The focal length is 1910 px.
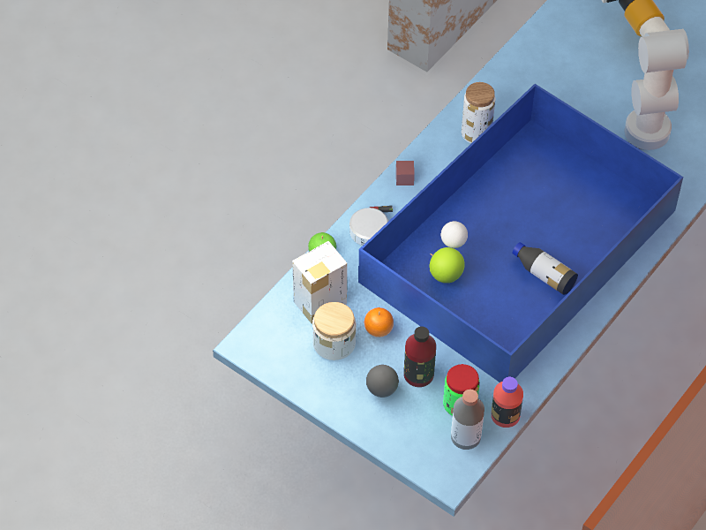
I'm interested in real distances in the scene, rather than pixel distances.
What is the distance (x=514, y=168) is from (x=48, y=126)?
1501mm

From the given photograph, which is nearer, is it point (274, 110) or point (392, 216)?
point (392, 216)

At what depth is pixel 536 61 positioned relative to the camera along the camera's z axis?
4.43 m

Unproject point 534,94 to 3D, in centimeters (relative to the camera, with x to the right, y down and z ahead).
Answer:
(40.3, -38.0, 425.6)

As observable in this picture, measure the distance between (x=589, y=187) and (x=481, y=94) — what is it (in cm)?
31.6

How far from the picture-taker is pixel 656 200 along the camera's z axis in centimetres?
420.0

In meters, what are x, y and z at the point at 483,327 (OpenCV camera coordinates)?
(0.272, 0.130, 4.002)

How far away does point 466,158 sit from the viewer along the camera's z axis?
13.616 feet

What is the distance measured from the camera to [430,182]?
4075mm

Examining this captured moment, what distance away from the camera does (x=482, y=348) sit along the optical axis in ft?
12.74

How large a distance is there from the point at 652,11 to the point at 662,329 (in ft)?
2.81

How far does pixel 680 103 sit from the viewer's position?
14.319ft

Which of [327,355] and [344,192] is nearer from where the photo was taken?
[327,355]

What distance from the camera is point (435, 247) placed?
162.20 inches

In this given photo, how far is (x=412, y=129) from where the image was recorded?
203.44 inches

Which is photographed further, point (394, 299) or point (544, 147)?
point (544, 147)

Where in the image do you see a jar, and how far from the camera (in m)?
(459, 384), 3.800 m

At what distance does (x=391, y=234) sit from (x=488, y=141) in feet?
1.09
